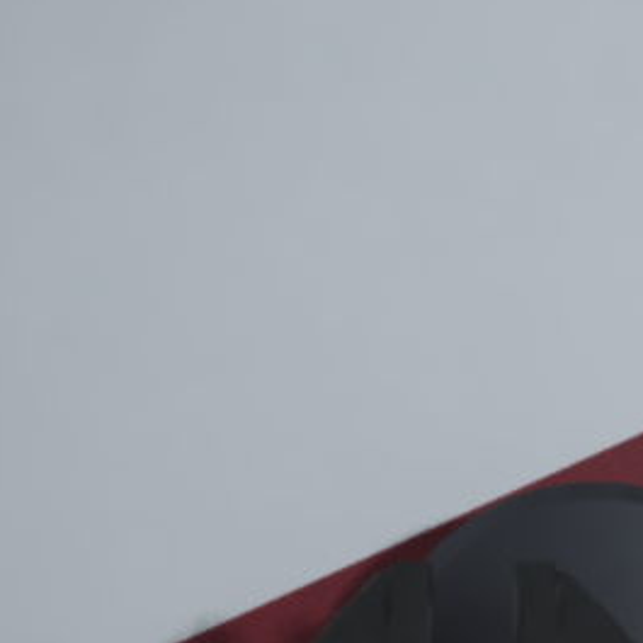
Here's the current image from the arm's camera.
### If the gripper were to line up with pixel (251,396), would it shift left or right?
left

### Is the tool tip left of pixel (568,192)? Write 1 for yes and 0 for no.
1

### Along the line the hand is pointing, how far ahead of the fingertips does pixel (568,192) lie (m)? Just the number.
0.124

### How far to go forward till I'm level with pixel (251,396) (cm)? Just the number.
8.7

